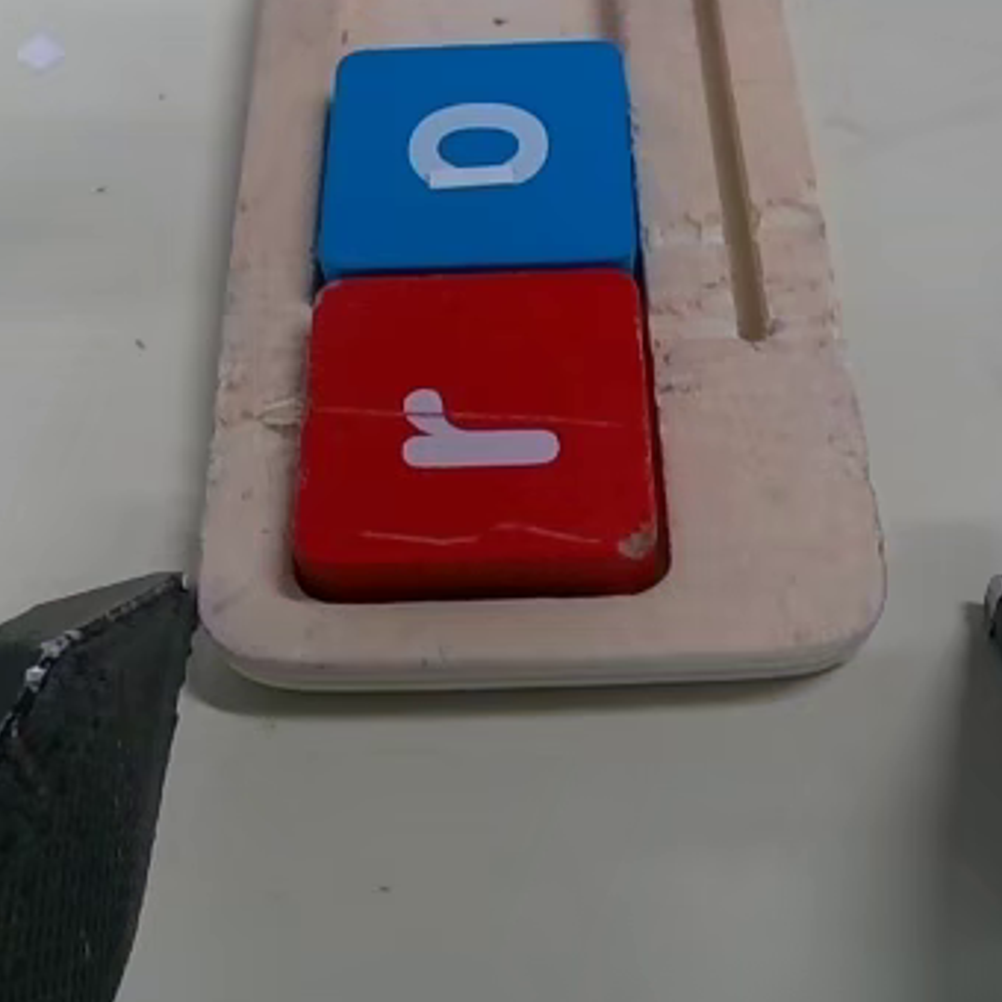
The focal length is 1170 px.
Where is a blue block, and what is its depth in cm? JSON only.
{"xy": [473, 157], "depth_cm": 11.2}
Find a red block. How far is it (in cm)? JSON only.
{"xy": [478, 461], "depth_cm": 9.6}
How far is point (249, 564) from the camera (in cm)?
9.8
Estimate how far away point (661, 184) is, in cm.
11.6
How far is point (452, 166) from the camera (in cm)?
11.1
